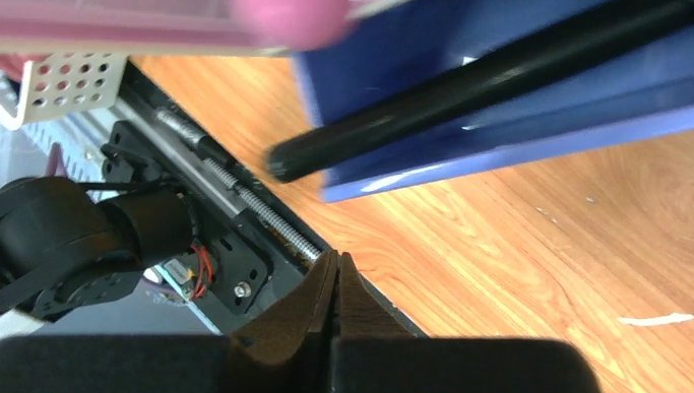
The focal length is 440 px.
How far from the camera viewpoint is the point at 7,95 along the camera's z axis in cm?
34.3

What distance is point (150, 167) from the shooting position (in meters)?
0.382

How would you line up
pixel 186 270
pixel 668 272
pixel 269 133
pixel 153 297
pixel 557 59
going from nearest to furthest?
pixel 557 59
pixel 668 272
pixel 269 133
pixel 186 270
pixel 153 297

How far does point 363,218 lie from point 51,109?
263 mm

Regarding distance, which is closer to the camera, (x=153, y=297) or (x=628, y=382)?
(x=628, y=382)

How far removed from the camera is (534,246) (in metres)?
0.249

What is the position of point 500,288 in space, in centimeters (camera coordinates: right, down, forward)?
(9.4, 5.7, 26.5)

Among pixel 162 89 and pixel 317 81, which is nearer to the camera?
pixel 317 81

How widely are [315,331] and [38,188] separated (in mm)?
269

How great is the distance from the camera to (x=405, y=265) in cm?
29.4

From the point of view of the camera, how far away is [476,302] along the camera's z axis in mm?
275

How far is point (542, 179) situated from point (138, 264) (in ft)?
0.889

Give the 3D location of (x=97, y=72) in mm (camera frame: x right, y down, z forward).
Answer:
(-201, -100, 355)

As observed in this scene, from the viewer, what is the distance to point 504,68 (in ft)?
0.358

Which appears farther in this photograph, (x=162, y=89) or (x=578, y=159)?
(x=162, y=89)

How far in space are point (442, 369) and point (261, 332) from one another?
2.12 inches

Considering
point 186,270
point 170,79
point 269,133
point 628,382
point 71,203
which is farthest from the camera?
point 186,270

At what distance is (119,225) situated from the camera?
32.2 cm

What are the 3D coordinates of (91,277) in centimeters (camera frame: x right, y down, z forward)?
(-15.6, 5.0, 26.8)

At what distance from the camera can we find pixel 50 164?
1.199ft

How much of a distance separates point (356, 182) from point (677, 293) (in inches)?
7.91

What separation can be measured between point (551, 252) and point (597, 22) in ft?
0.554

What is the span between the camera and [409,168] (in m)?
0.115
